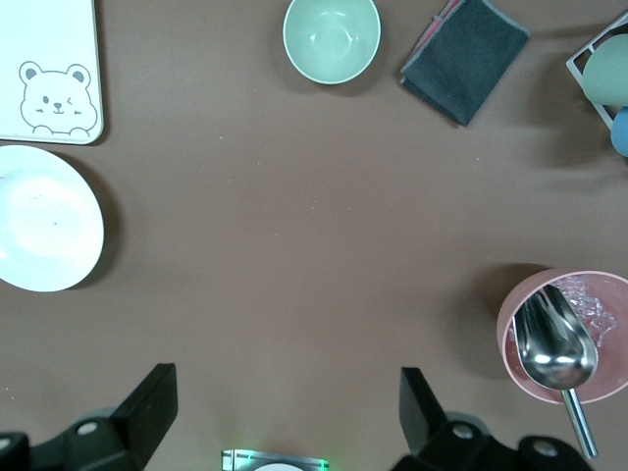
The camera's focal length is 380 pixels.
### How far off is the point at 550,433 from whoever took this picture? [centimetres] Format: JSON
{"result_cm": 64.1}

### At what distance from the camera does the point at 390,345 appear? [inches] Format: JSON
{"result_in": 24.4}

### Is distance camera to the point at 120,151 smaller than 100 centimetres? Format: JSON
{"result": true}

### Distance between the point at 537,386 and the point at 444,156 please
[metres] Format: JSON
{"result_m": 0.358}

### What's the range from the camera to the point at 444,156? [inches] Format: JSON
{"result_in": 21.5}

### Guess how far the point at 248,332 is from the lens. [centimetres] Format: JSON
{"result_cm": 63.0}

